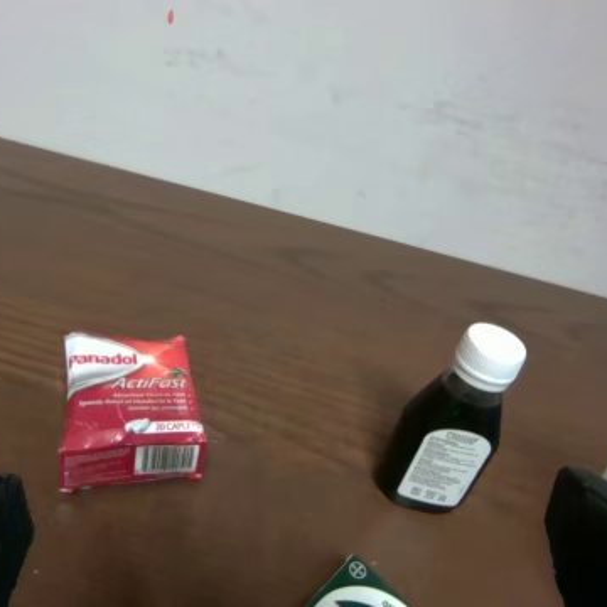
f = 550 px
camera to the bottle seen at (445, 437) distance pls
Tell me briefly. Its depth is about 27.6 cm.
Measured side to side, is the bottle seen at (445, 437) larger than 10 cm? No.
How much jaw opening does the white cap seen at (491, 353) require? Tell me briefly. Something like 3.0 cm.
how wide the red box seen at (134, 440) is? Tell me briefly. That'd be about 6.5 cm.
